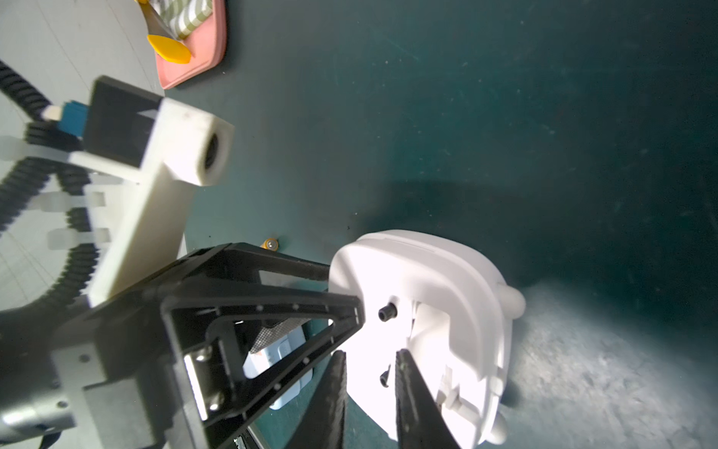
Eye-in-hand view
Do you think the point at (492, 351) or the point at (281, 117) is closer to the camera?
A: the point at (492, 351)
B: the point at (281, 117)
A
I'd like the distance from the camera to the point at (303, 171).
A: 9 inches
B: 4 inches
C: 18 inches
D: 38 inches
A
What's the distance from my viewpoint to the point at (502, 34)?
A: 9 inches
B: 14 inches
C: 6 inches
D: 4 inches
D
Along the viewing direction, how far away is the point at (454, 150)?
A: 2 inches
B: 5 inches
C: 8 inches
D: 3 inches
B
